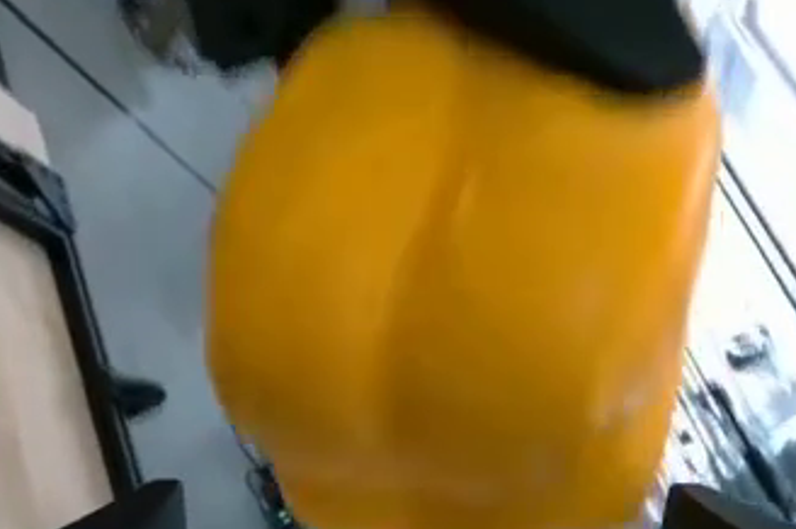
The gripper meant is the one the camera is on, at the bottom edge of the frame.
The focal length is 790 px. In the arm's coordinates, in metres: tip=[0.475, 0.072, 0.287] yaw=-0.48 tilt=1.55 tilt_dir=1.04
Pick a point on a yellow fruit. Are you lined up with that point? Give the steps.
Yellow fruit: at (462, 304)
Where the gripper would land if it went straight down: (431, 517)
Error right in the image ≈ -0.025 m (measured parallel to the ground, though from here the point appears right of the landing spot)
Error up in the image ≈ -0.001 m
Image right, in the arm's axes = (cos(yaw), sin(yaw)) = (cos(-0.48), sin(-0.48)) = (0.887, -0.462)
Image up, in the arm's axes = (-sin(yaw), cos(yaw)) = (0.462, 0.887)
Move = error right × image right + error up × image up = -0.025 × (0.887, -0.462) + (-0.001) × (0.462, 0.887) = (-0.023, 0.011) m
Goal = tip + move = (0.475, 0.072) + (-0.023, 0.011) = (0.452, 0.083) m
Distance to move = √((-0.023)² + 0.011²) = 0.025 m
Lined up (within 0.02 m)? 0.025 ≥ 0.02, so no
